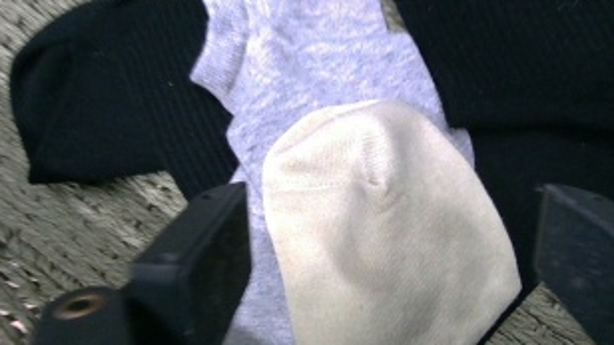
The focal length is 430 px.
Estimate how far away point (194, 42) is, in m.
0.163
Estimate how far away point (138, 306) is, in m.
0.065
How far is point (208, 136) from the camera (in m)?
0.161
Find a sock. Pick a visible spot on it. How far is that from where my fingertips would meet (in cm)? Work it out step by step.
Where the fingertips would meet: pixel (390, 208), depth: about 11.2 cm
Sock: pixel (389, 238), depth: about 12.4 cm
Forward = object depth - fingertip depth = 12.4 - 11.2 = 1.2 cm
Right of the fingertips: about 0.1 cm
Down from the fingertips: about 0.9 cm
Total distance = sqrt(forward^2 + right^2 + down^2) = sqrt(1.2^2 + 0.1^2 + 0.9^2) = 1.5 cm
